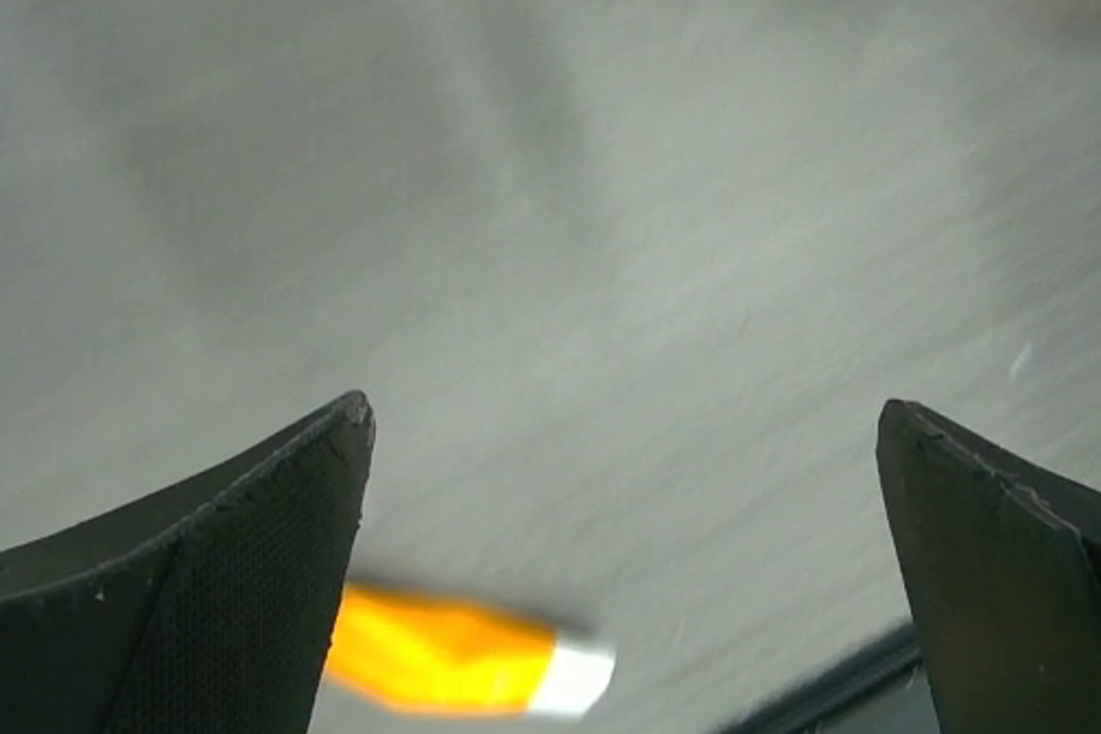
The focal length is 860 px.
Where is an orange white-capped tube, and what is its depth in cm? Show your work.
Location: (411, 652)
Edges: (461, 714), (479, 606)
Span in pixels = √((479 - 461)² + (714 - 606)²) = 109 px
Actual span ≈ 3.9 cm
Depth = focal length · actual span / span in pixels = 860 · 3.9 / 109 = 30.8 cm
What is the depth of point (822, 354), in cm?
35.7
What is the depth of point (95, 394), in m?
0.281
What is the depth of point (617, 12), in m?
0.301
